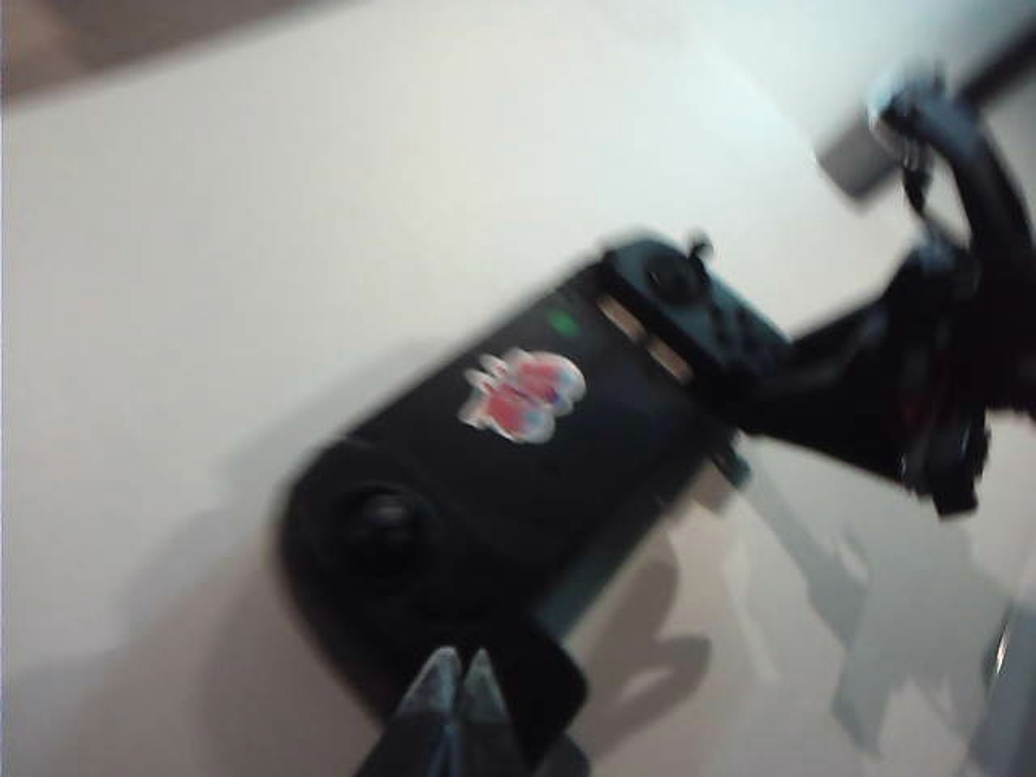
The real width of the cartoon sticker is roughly 1.5 in.
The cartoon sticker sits 10.4 in from the camera.
